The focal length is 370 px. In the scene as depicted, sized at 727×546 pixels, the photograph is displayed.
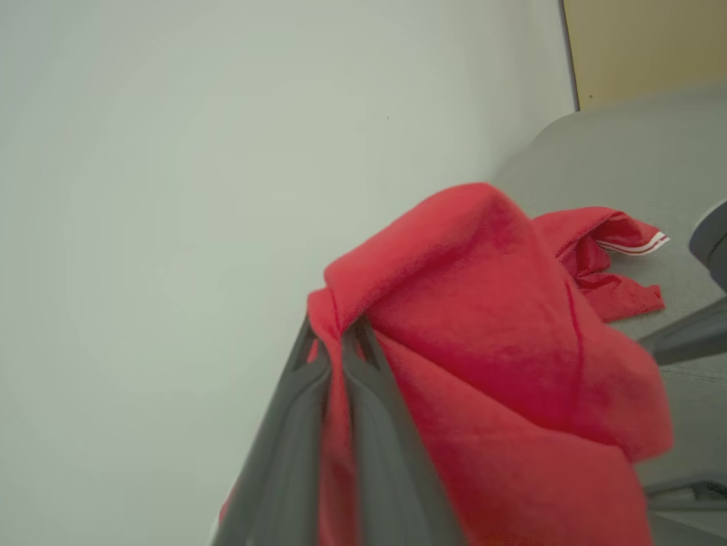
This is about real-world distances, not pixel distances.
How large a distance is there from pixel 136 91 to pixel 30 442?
1.375 feet

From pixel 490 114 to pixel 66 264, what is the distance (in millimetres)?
1116

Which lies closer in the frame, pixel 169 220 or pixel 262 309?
pixel 169 220

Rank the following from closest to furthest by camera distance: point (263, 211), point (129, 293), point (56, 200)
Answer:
point (56, 200) → point (129, 293) → point (263, 211)

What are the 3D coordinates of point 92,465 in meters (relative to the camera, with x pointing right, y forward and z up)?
(-0.321, 0.412, -0.230)

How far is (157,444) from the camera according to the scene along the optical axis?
0.47 meters

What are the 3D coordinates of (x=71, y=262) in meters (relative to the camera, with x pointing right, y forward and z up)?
(-0.327, 0.387, 0.012)

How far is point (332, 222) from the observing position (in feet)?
2.20

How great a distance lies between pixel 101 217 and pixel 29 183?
7.5cm

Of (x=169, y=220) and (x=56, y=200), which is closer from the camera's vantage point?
(x=56, y=200)

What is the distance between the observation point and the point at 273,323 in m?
0.59

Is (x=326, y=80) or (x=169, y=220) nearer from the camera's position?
(x=169, y=220)

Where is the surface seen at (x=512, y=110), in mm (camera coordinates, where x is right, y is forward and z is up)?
(486, 1200, 531)

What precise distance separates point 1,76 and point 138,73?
5.44 inches

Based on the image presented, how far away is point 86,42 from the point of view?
0.38 meters

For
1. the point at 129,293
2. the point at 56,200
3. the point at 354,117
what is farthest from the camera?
the point at 354,117

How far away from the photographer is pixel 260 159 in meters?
0.55

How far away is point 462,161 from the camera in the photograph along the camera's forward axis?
996 mm

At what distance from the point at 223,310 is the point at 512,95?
1.14m

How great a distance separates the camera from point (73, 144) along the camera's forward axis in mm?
378

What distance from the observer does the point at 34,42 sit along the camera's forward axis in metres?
0.34

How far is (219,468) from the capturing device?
53.2 centimetres

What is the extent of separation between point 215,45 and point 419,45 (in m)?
0.52
